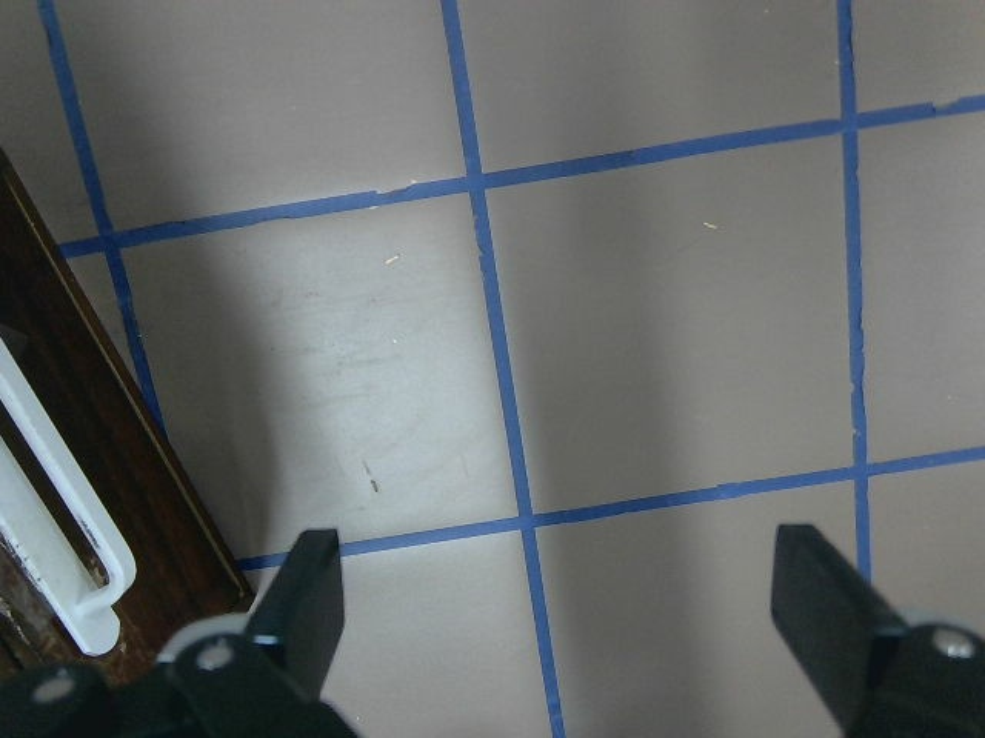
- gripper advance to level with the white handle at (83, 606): 0.153 meters
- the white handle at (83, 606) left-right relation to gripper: left
